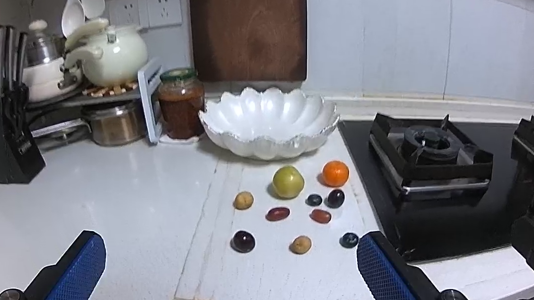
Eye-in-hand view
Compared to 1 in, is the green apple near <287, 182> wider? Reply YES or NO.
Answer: YES
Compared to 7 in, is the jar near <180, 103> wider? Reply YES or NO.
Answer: NO
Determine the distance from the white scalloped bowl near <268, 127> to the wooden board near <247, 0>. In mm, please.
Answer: About 292 mm
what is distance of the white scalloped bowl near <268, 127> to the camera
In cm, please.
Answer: About 68.2 cm
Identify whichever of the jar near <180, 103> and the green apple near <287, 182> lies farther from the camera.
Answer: The jar
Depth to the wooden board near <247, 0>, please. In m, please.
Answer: About 0.629 m
